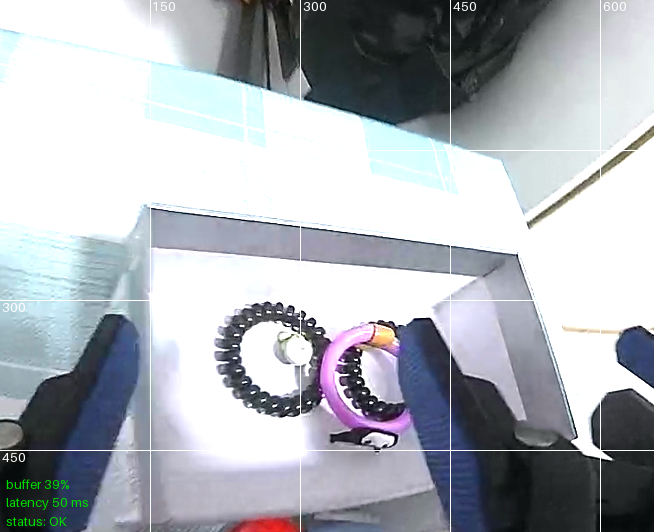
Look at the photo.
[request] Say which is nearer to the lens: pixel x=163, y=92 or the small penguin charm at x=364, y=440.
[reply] The small penguin charm at x=364, y=440 is closest.
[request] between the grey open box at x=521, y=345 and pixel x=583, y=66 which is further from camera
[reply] Looks like pixel x=583, y=66.
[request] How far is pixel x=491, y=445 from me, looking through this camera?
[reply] The camera is 80 mm from pixel x=491, y=445.
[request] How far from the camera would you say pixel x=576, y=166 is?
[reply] About 445 mm from the camera.
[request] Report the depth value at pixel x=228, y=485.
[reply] I'd say 192 mm.
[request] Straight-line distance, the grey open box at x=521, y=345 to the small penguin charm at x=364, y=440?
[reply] approx 88 mm
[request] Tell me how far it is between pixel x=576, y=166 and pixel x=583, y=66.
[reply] approx 95 mm
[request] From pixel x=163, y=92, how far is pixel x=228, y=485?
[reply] Looks like 197 mm.
